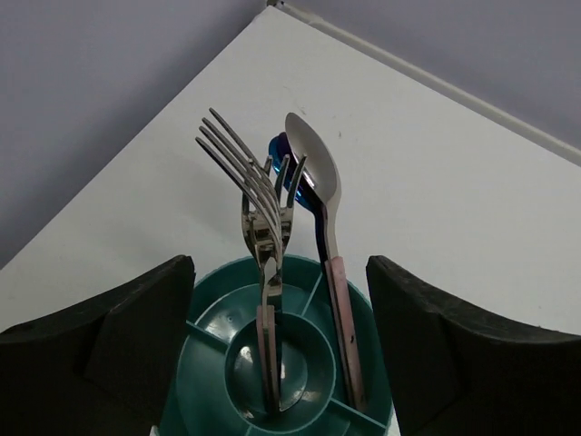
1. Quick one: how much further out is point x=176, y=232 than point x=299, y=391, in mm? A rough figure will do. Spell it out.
one hundred twenty-six millimetres
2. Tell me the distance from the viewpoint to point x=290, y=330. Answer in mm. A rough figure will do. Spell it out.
two hundred thirteen millimetres
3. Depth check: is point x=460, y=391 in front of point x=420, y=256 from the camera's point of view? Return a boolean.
true
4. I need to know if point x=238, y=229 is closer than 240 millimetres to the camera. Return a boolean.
false
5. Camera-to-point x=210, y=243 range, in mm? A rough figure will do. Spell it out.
three hundred thirty-six millimetres
